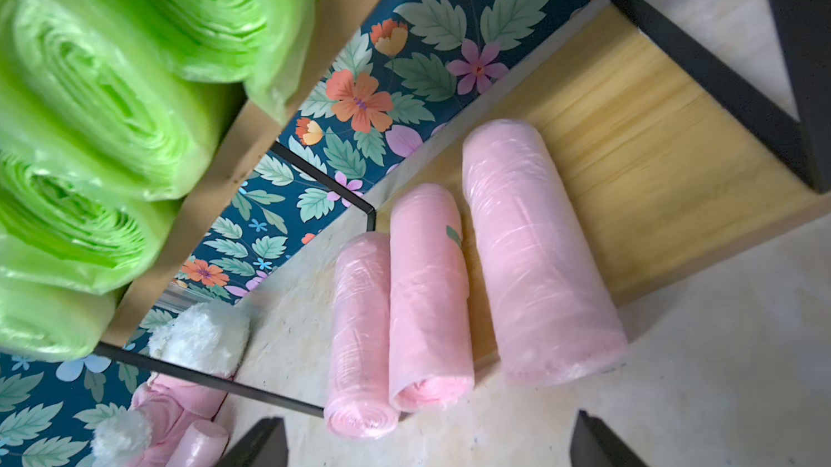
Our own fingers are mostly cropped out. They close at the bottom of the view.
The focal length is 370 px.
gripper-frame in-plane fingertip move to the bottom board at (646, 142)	Right: 12.0 centimetres, up: 3.5 centimetres.
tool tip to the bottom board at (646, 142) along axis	13.5 centimetres.
